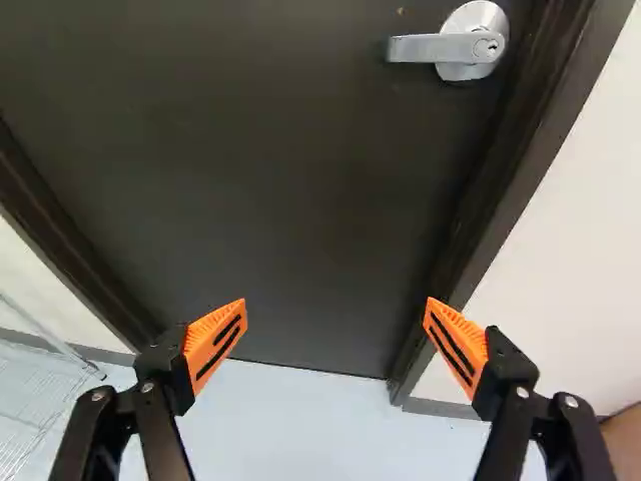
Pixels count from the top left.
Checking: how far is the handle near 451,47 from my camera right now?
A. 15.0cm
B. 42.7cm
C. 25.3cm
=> C
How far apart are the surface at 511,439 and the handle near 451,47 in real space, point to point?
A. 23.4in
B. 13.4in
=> B
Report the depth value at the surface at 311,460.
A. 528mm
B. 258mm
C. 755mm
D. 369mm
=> C
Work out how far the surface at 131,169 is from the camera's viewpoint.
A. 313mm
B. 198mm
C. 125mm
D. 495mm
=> D
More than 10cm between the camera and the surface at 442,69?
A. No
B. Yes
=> B
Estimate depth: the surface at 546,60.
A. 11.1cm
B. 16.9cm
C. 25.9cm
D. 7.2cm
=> C
